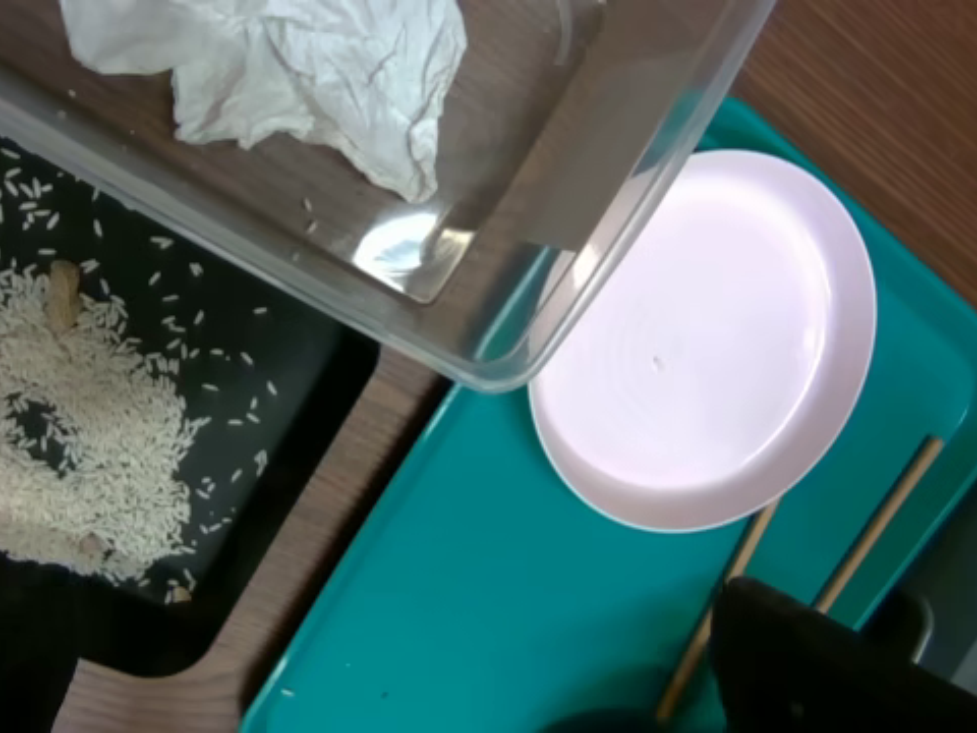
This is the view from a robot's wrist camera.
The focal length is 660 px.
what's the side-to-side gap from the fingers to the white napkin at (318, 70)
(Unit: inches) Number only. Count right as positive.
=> -1.2
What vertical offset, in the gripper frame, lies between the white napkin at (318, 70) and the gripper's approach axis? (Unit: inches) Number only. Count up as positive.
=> 2.5
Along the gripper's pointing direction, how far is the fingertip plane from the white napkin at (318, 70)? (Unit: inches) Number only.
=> 8.5
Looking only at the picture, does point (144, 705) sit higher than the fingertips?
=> no
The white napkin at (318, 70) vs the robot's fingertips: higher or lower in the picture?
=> higher
